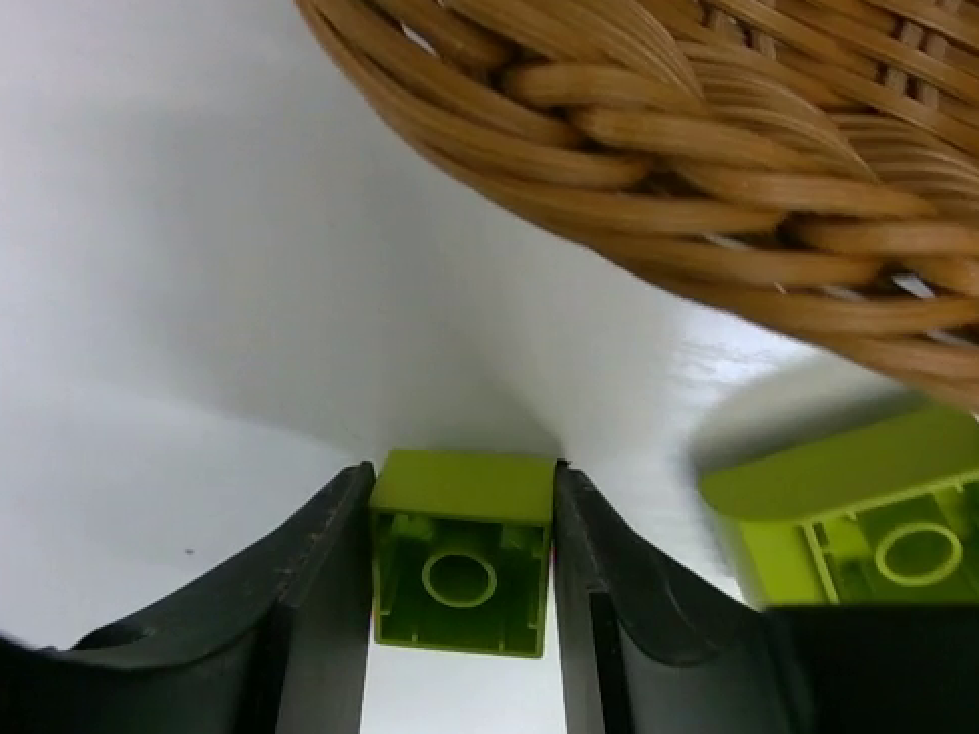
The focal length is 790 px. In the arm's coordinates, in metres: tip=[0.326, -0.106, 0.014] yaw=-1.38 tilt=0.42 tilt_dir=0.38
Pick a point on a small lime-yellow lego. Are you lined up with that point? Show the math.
Small lime-yellow lego: at (463, 552)
Spot straight below the gripper: (464, 484)
Gap right in the picture ≈ 0.002 m
Gap up in the picture ≈ -0.004 m
Picture right, in the arm's axes = (cos(yaw), sin(yaw)) = (cos(-1.38), sin(-1.38)) = (0.190, -0.982)
Picture up, in the arm's axes = (-sin(yaw), cos(yaw)) = (0.982, 0.190)
Move = gap right × picture right + gap up × picture up = 0.002 × (0.190, -0.982) + (-0.004) × (0.982, 0.190) = (-0.004, -0.003) m
New position = tip + move = (0.326, -0.106) + (-0.004, -0.003) = (0.322, -0.109) m
Length of the move = √((-0.004)² + (-0.003)²) = 0.005 m
Lined up (within 0.02 m)? 0.005 < 0.02, so yes
